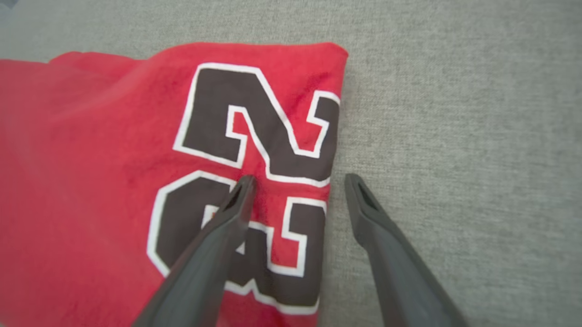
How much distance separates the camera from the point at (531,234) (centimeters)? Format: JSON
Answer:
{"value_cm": 8.1}
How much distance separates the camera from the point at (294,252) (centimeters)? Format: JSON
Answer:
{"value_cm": 8.7}
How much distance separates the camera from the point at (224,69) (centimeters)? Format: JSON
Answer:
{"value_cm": 10.0}
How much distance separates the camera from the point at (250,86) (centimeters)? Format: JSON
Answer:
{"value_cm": 9.8}
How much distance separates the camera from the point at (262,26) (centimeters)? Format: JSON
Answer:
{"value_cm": 14.1}
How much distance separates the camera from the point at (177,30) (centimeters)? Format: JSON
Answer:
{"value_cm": 16.2}
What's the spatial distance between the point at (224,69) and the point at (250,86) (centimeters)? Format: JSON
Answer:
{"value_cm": 1.5}
